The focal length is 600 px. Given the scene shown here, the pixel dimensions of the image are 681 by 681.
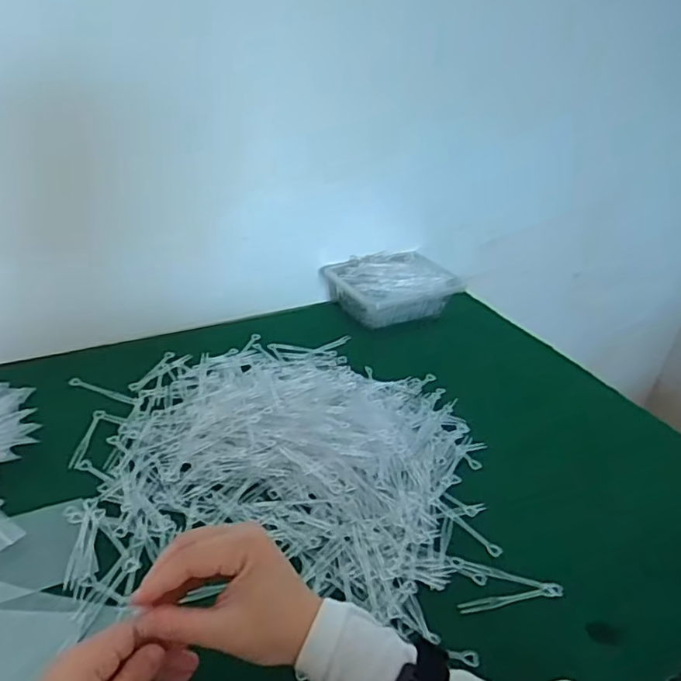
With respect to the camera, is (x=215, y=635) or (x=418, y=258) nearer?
(x=215, y=635)

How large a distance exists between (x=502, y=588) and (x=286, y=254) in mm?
559

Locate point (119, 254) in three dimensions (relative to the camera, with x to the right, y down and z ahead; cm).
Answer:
(-32.2, -12.6, 88.0)

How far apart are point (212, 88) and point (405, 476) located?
61.2 cm

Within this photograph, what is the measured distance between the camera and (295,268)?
0.90 metres

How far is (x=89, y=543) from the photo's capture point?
492 millimetres

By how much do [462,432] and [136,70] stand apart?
654 millimetres

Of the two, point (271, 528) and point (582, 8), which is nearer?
point (271, 528)

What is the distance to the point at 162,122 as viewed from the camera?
2.818ft

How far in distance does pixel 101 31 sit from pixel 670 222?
109.4 cm

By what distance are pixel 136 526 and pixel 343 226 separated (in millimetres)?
538

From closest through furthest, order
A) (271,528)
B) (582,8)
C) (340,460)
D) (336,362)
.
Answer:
1. (271,528)
2. (340,460)
3. (336,362)
4. (582,8)

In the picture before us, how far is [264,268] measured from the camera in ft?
2.96

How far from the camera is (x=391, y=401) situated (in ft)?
2.20

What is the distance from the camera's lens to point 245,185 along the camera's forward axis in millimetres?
890

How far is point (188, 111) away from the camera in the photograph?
864 mm

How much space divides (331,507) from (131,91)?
648 mm

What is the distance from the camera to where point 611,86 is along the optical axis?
1263 mm

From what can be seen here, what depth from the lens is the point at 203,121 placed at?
869 mm

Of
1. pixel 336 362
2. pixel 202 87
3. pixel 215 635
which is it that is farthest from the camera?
pixel 202 87

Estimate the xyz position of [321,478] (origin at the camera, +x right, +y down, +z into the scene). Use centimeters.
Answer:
(-1.8, 12.7, 55.9)

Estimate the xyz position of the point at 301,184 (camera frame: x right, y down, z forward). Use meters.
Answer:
(-0.058, -0.229, 0.890)

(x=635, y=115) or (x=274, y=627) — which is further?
(x=635, y=115)
